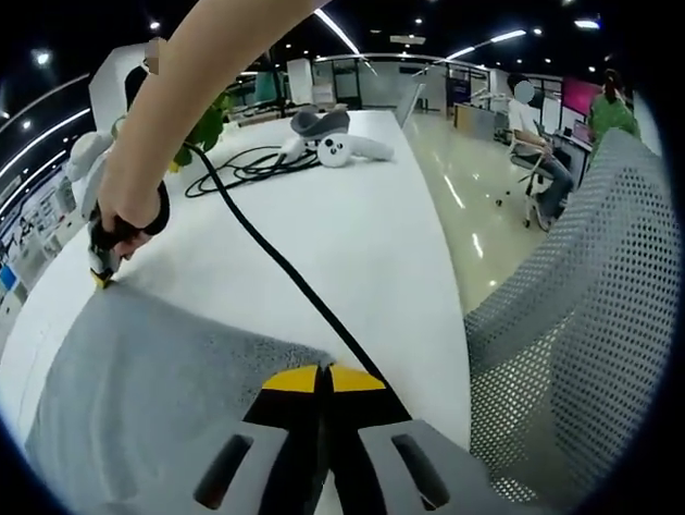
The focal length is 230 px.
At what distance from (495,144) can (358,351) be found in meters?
5.52

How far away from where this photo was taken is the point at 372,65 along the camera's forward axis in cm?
437.2

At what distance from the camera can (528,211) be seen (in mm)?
1772

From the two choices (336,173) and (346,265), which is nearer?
(346,265)

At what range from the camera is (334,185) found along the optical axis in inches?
12.96

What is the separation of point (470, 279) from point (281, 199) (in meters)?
1.38

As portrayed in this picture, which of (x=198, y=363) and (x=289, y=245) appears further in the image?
(x=289, y=245)

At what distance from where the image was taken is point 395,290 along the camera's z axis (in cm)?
17.4

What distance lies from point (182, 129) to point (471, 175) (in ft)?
10.11

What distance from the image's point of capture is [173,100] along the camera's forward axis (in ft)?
0.24

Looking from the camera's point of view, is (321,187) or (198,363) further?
(321,187)

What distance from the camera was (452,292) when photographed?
167 millimetres

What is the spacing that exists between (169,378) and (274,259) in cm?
14.3

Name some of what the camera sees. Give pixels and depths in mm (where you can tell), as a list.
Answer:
- gray towel (156, 378): 115 mm
- gray mesh chair (580, 323)
- long black cable (289, 272)

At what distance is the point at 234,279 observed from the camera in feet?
0.64

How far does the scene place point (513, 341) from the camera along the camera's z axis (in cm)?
10.7

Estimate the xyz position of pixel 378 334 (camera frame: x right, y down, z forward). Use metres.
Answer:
(0.024, 0.051, 0.146)

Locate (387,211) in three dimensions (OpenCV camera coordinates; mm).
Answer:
(53, -53, 263)
